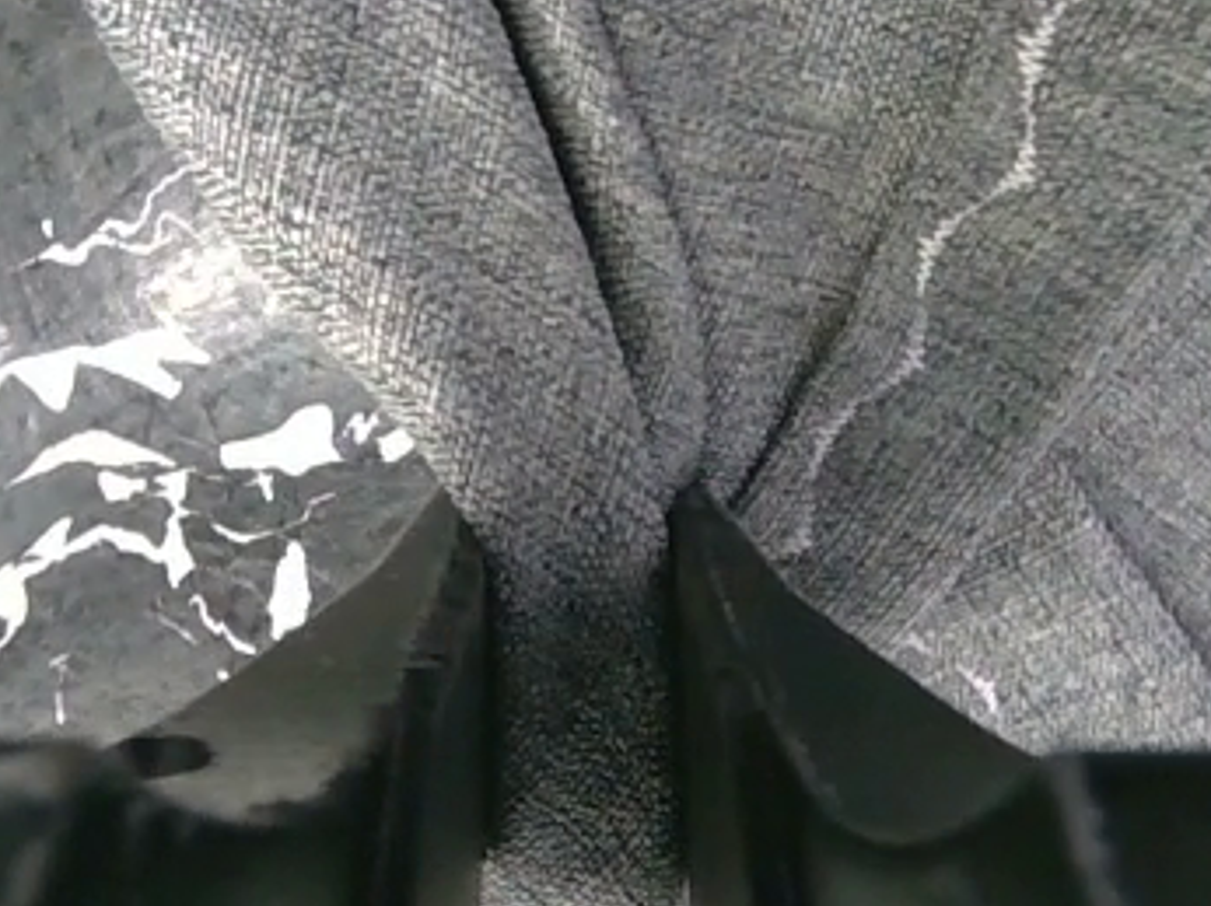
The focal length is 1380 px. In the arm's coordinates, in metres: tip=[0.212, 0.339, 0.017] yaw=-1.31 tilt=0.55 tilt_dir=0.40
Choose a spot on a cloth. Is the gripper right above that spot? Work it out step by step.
Cloth: at (992, 40)
Spot straight below the gripper: (582, 511)
Offset right in the image: about 0.039 m
Offset up in the image: about 0.051 m
Image right, in the arm's axes = (cos(yaw), sin(yaw)) = (cos(-1.31), sin(-1.31)) = (0.258, -0.966)
Image up, in the arm's axes = (-sin(yaw), cos(yaw)) = (0.966, 0.258)
Move = offset right * image right + offset up * image up = 0.039 * (0.258, -0.966) + 0.051 * (0.966, 0.258) = (0.059, -0.025) m
Goal = tip + move = (0.212, 0.339) + (0.059, -0.025) = (0.271, 0.314) m
Distance to move = sqrt(0.059^2 + (-0.025)^2) = 0.064 m
Lined up (within 0.02 m)? 0.064 >= 0.02, so no
